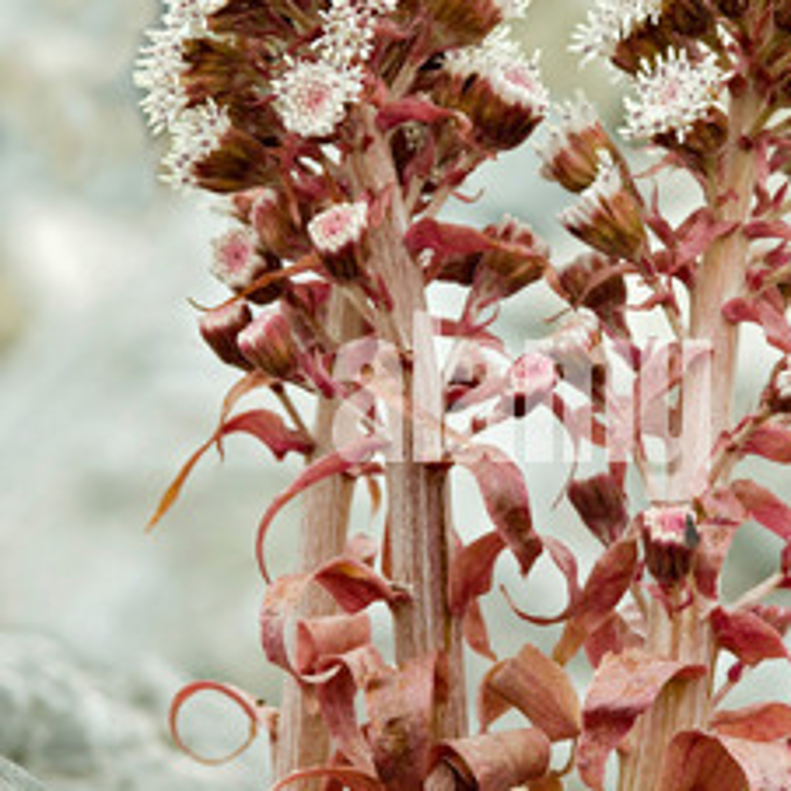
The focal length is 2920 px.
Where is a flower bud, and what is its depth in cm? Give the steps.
Location: (495, 92)
Opposite edges: (456, 50), (533, 131)
Size in pixels = √((533 − 456)² + (131 − 50)²) = 112 px
True size ≈ 1.5 cm
Depth = focal length × true size / size in pixels = 2920 × 1.5 / 112 = 39.1 cm
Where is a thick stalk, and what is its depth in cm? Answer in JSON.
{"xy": [421, 558], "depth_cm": 40.1}
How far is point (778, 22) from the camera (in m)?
0.405
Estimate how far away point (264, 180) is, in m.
0.409
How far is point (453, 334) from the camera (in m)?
0.412
